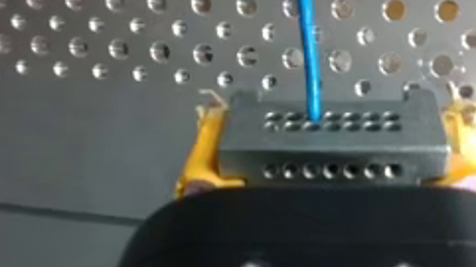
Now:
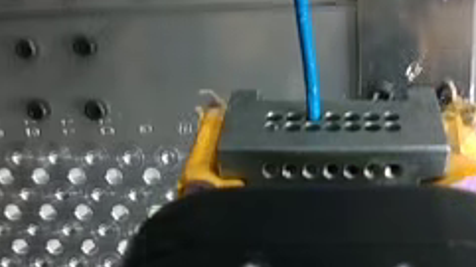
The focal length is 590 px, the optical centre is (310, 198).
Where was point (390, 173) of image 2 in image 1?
moved
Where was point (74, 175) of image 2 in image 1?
out of view
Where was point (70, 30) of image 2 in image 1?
out of view
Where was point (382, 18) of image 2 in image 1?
out of view
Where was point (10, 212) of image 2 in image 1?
out of view
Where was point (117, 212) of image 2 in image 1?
out of view
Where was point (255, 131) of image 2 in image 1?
moved
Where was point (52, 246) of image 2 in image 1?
out of view
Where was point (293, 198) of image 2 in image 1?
on the gripper
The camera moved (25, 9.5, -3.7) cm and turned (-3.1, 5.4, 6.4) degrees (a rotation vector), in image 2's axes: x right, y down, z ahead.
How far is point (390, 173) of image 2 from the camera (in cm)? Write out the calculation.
Same point in image 1: it moved, so can't triangulate
Estimated depth ≈ 12.6 cm
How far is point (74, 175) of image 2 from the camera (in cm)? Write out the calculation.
Same point in image 1: out of view, so can't triangulate
Estimated depth ≈ 31.0 cm
